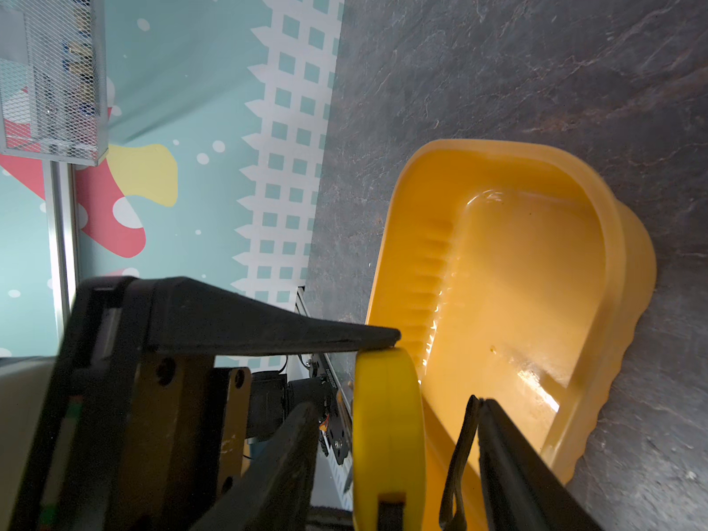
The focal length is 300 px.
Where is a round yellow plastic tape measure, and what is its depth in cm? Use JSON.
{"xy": [387, 413], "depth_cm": 8.8}
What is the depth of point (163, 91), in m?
0.517
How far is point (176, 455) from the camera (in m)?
0.101
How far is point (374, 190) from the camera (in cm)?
41.1
